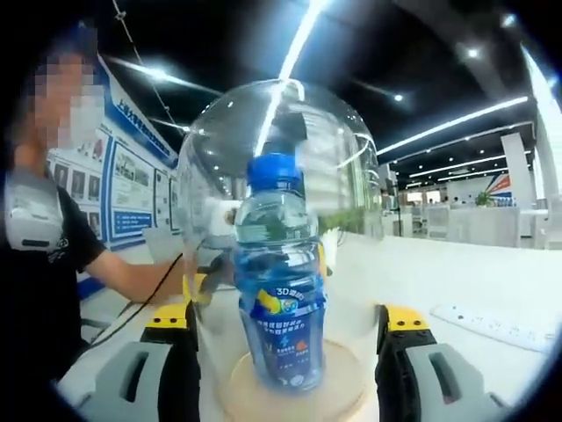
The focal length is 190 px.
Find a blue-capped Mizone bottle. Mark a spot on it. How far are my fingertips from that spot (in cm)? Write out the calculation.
Where the fingertips would meet: at (303, 291), depth ≈ 12.8 cm
Blue-capped Mizone bottle: at (268, 242), depth ≈ 11.1 cm
Forward = object depth − fingertip depth = 11.1 − 12.8 = -1.7 cm
Right of the fingertips ≈ -2.3 cm
Down from the fingertips ≈ -3.9 cm
Distance = √(forward² + right² + down²) = √((-1.7)² + (-2.3)² + (-3.9)²) = 4.8 cm
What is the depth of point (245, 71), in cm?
190.3
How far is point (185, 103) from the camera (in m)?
2.323
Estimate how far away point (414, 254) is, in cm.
58.6
